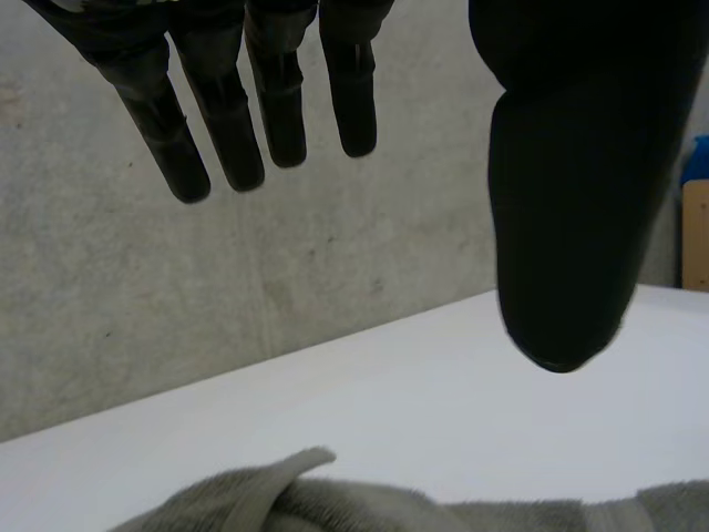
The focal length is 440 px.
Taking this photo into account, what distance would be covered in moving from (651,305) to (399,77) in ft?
1.80

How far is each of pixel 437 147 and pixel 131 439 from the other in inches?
25.98

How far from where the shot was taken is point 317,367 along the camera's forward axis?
624 millimetres

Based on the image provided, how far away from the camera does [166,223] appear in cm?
59.7

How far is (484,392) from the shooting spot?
0.47 m

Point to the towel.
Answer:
(365,503)

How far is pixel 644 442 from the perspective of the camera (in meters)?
0.35

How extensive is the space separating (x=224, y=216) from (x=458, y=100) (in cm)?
48.8

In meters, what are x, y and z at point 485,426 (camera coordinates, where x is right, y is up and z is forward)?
(0.123, -0.148, 0.409)

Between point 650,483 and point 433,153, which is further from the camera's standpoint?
point 433,153

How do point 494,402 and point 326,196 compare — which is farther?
point 326,196

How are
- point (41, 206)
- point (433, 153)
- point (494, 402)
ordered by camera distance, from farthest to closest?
point (433, 153)
point (41, 206)
point (494, 402)

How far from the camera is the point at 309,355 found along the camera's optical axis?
0.68 meters

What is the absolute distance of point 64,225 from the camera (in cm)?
54.1

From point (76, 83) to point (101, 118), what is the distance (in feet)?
0.15

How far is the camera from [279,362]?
0.67 metres

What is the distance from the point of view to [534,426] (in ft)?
1.30

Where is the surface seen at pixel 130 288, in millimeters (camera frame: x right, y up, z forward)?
(-304, -26, 584)
